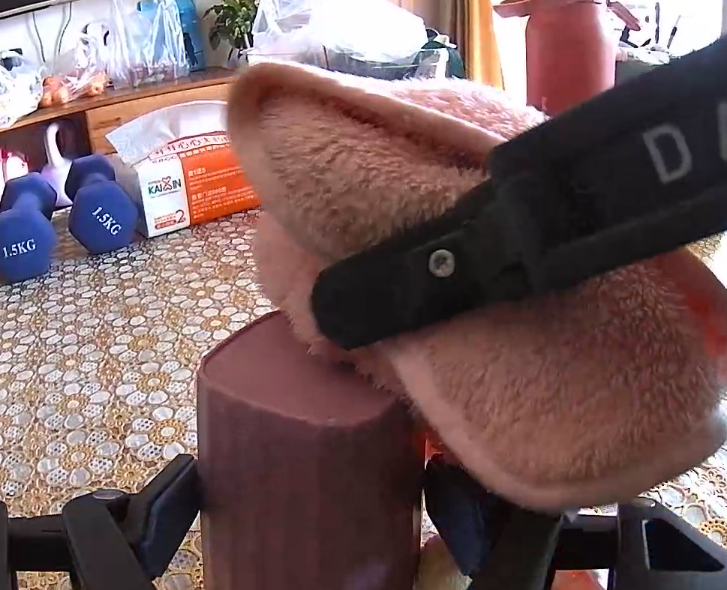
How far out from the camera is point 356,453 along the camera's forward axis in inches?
4.15

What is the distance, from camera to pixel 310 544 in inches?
4.24

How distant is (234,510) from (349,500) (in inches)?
1.00

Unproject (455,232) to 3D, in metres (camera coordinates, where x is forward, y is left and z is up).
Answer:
(0.089, -0.015, 0.010)

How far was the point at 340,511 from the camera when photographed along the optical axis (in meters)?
0.107

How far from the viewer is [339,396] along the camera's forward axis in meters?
0.110

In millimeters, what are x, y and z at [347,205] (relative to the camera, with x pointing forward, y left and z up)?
(102, 3, 16)

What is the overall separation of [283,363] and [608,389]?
69mm

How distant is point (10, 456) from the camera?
244mm

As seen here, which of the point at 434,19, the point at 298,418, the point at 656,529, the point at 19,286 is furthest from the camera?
the point at 434,19

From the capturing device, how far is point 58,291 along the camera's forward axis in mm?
405

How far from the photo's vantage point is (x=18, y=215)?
40.8cm

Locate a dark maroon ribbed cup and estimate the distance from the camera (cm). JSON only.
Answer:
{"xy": [308, 478], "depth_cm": 10.5}

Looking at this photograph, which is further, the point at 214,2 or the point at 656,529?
the point at 214,2

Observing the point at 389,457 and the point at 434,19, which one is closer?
the point at 389,457

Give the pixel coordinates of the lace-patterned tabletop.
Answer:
(34, 373)

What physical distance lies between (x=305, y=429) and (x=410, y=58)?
1.707 ft

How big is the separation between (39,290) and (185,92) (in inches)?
51.46

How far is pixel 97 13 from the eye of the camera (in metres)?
1.564
